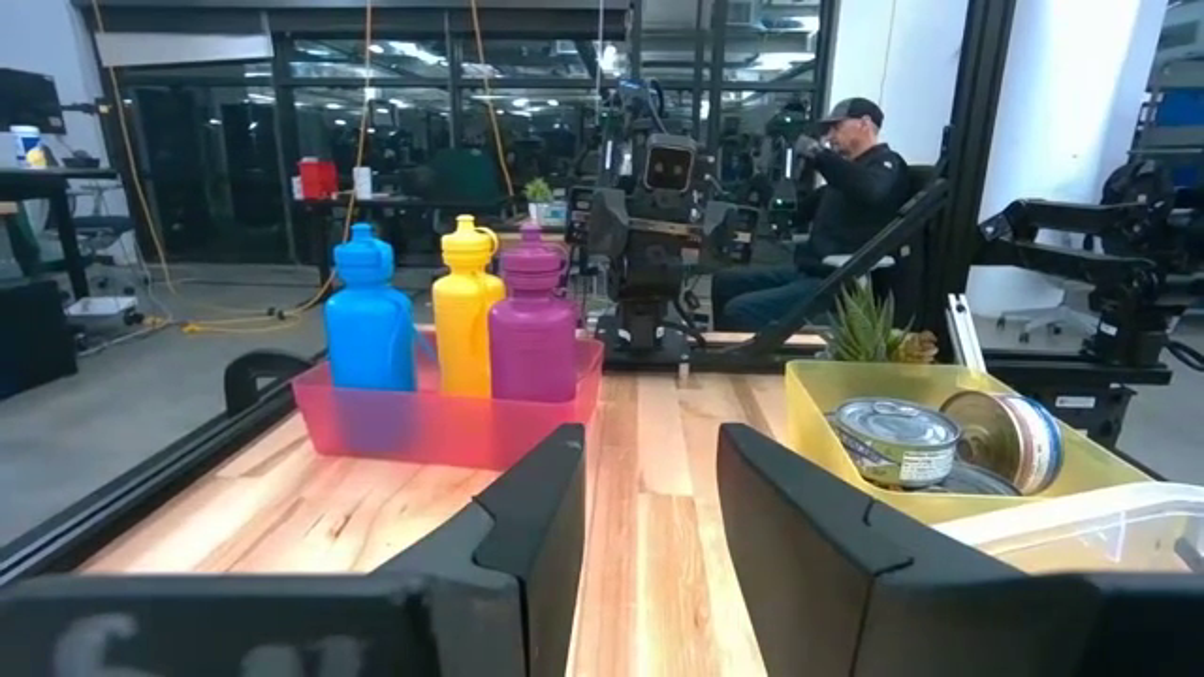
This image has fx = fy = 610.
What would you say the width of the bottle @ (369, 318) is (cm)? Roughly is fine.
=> Approx. 7 cm
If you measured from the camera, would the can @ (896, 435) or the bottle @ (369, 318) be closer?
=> The can
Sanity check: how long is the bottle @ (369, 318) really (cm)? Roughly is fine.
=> Approx. 14 cm
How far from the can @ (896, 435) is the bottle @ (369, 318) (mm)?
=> Approx. 421 mm
